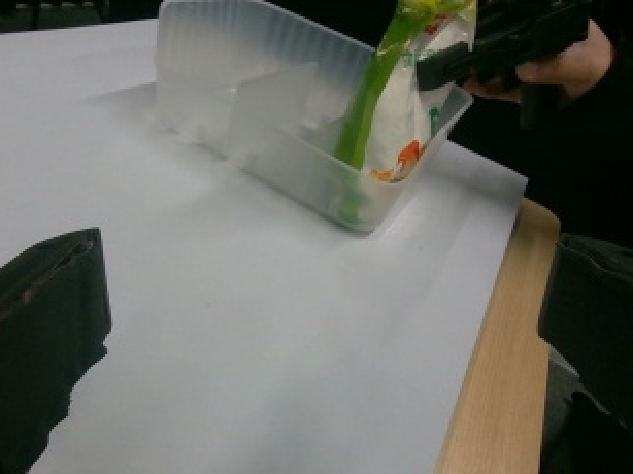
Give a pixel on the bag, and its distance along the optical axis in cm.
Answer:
(407, 89), 31cm
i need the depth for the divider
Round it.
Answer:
About 37cm.
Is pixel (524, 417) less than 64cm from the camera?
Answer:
Yes.
